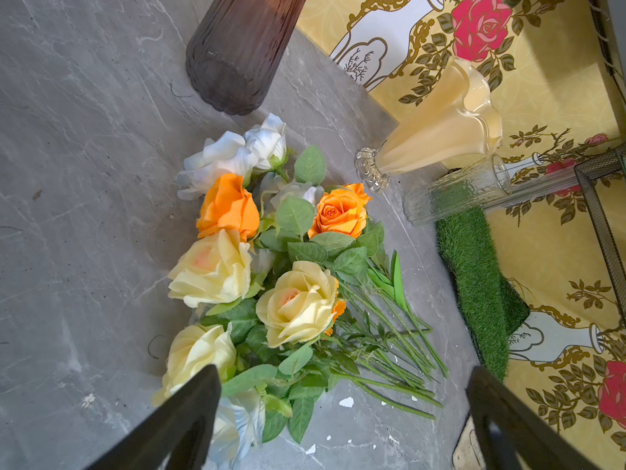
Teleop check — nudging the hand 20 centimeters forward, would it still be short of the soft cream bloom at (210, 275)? No
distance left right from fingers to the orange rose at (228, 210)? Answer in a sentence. In the left-right direction, the orange rose at (228, 210) is displaced from the claw by 10.7 centimeters left.
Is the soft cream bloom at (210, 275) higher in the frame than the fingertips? Yes.
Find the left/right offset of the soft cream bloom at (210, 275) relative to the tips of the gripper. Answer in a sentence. The lateral move that lines the hand up with the soft cream bloom at (210, 275) is 10.8 centimeters left.
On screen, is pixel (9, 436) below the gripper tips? Yes.
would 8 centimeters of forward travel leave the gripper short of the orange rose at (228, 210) Yes
